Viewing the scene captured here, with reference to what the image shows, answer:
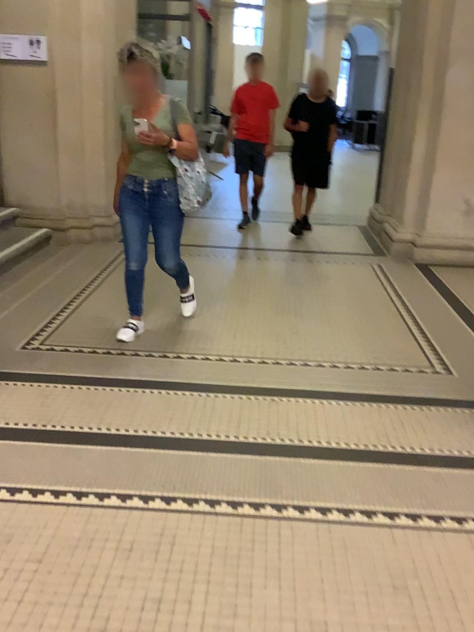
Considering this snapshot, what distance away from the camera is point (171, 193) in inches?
160

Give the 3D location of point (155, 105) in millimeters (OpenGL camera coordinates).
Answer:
(-470, 1213, -3985)

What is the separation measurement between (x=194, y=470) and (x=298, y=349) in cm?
153

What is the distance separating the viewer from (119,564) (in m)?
2.14

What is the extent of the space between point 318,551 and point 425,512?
0.49 meters

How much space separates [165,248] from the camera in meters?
4.15

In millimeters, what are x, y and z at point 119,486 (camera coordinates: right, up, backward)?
(-437, -634, -2577)

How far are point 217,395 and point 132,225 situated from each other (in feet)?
4.40

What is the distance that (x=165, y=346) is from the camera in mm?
4039

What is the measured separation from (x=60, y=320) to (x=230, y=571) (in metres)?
2.62

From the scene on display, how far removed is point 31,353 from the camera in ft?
12.6

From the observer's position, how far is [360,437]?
305 centimetres

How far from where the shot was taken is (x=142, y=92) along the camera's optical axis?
401 cm

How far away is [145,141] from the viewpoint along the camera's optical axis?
13.0 feet

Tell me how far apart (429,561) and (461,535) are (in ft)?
0.70

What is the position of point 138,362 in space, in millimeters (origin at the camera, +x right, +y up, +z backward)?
(-536, -256, -3794)

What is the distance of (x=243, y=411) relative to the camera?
128 inches
